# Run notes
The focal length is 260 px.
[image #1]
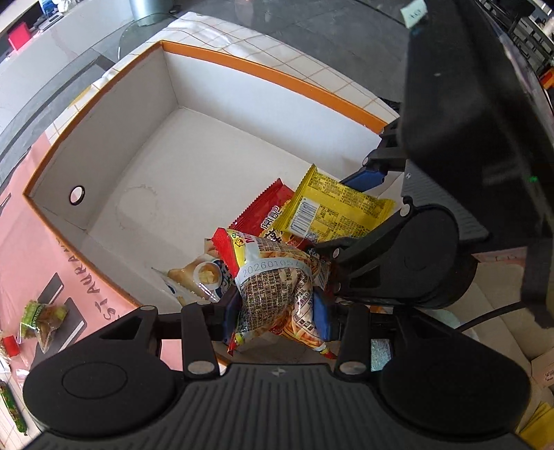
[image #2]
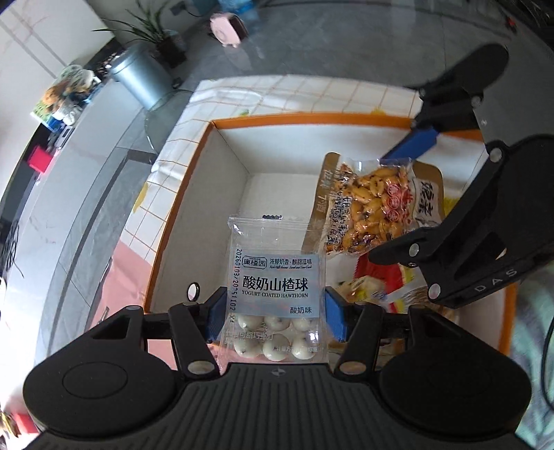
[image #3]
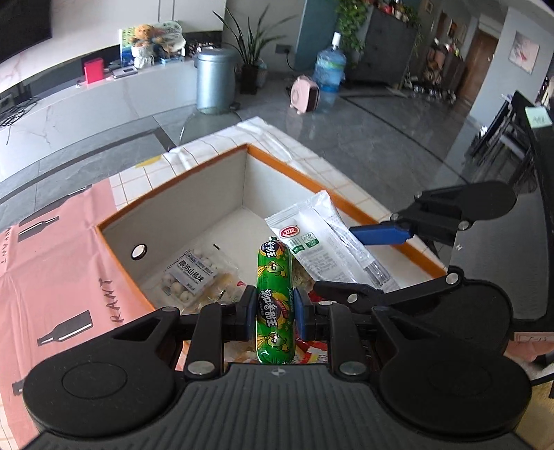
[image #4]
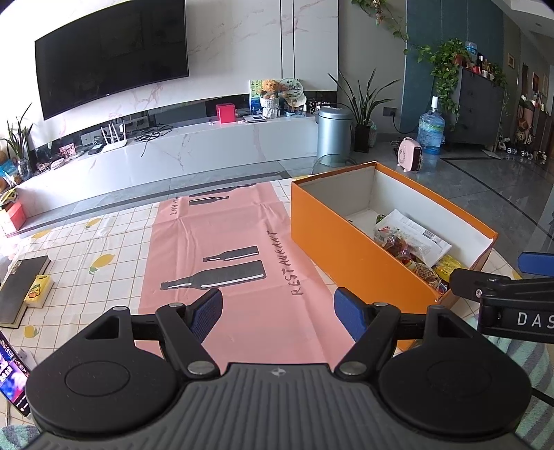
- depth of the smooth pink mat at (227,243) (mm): 474
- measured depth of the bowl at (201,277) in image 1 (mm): 168
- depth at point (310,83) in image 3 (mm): 1474
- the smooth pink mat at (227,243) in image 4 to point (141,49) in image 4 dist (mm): 1652
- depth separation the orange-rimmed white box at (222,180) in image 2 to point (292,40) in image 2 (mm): 845
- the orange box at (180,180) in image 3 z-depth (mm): 264
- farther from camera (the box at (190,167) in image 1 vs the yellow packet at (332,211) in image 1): box
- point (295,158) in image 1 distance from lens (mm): 285
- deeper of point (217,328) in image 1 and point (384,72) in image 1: point (384,72) in image 1
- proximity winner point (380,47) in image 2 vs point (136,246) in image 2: point (136,246) in image 2
